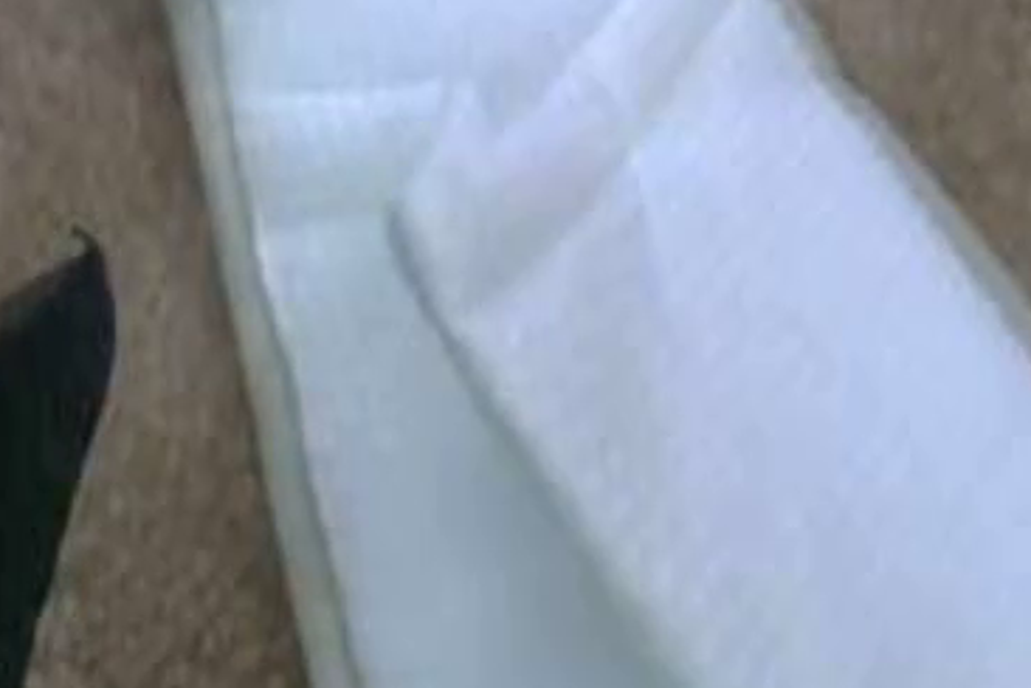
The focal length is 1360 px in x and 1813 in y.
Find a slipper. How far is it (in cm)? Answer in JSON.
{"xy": [618, 525], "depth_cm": 16.4}
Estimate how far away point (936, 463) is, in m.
0.167
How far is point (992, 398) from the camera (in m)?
0.170
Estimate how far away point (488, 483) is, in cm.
17.3
